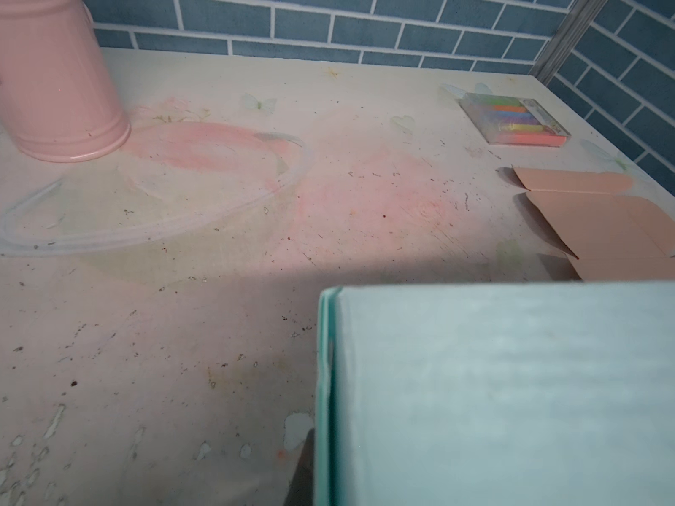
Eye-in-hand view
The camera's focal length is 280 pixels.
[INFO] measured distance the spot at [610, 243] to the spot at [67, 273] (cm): 53.9
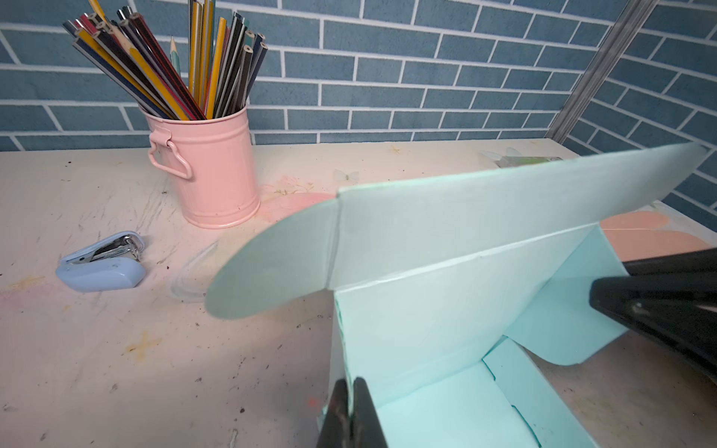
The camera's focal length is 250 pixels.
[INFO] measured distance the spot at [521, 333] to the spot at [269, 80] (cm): 48.3
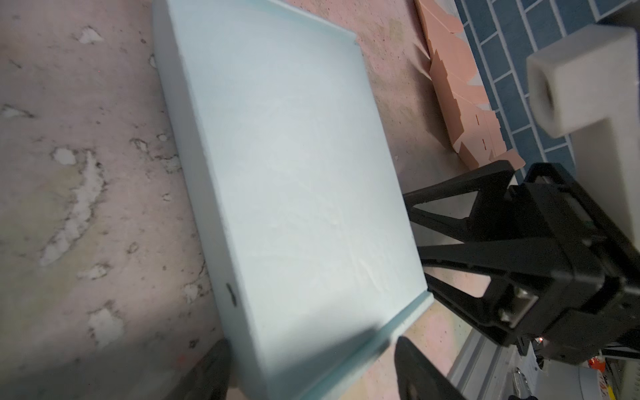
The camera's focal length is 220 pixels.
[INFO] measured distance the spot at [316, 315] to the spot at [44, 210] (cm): 10.1
